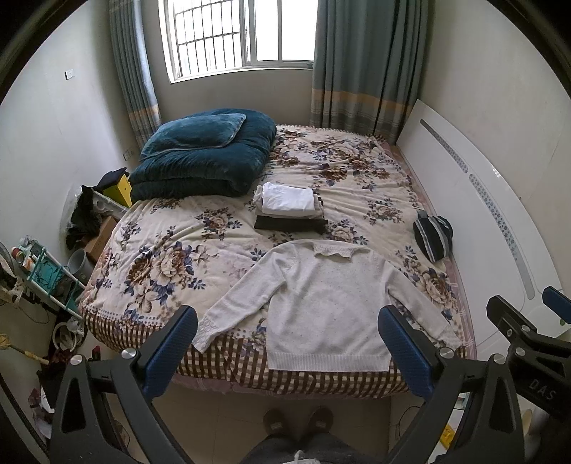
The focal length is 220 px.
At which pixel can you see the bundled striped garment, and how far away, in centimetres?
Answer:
(x=432, y=234), 89.5 cm
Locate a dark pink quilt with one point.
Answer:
not found
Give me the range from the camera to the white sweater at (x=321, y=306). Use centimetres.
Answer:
73.1 cm
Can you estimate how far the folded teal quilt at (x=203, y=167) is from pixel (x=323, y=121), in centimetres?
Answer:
133.8 cm
